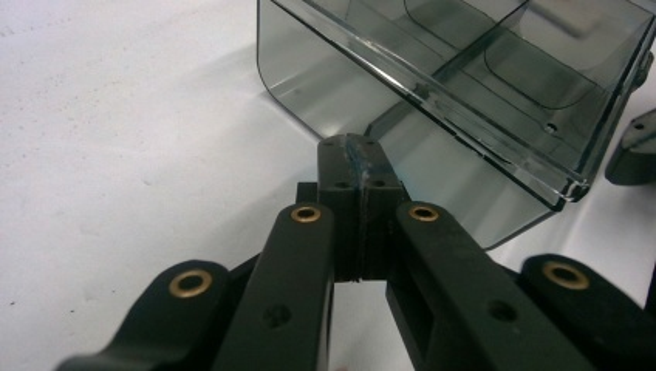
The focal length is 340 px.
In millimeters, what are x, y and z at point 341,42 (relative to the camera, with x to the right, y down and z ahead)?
(4, -47, 109)

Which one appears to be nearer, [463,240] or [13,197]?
[463,240]

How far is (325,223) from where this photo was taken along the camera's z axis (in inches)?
2.87

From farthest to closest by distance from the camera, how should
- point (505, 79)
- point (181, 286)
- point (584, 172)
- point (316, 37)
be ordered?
point (505, 79) → point (316, 37) → point (584, 172) → point (181, 286)

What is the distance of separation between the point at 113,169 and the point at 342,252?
0.299 feet

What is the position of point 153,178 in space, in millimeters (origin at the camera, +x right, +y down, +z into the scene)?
(-63, -3, 121)

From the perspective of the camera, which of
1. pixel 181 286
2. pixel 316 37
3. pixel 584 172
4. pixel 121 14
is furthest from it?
pixel 121 14

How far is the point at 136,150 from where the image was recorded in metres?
0.126

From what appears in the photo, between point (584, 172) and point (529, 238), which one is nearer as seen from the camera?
point (584, 172)

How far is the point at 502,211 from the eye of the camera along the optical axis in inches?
4.10

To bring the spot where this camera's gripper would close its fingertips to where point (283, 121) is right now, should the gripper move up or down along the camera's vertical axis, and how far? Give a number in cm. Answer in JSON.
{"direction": "up", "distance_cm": 2.4}

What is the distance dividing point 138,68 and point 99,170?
5.5 cm

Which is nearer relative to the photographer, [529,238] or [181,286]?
[181,286]

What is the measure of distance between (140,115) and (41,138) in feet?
0.109

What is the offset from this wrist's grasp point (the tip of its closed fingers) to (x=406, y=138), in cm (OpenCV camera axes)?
(2.2, -1.1, 0.7)

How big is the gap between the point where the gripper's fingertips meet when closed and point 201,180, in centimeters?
5.4

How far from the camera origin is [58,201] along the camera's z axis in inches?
4.31

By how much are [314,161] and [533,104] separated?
0.139 metres

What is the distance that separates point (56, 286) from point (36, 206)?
0.096 ft

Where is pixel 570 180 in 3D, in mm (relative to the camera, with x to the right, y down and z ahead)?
(64, -2, 88)

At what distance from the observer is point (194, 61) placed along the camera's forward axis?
15.7 centimetres

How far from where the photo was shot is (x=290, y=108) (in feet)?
0.489

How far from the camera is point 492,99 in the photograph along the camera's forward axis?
7.36 inches

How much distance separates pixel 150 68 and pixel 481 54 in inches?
7.35

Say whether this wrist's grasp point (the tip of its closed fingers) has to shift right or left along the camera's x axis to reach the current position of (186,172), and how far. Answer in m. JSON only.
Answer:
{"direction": "left", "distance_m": 0.058}

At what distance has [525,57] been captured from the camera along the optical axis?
0.218 m

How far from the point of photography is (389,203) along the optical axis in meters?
0.082
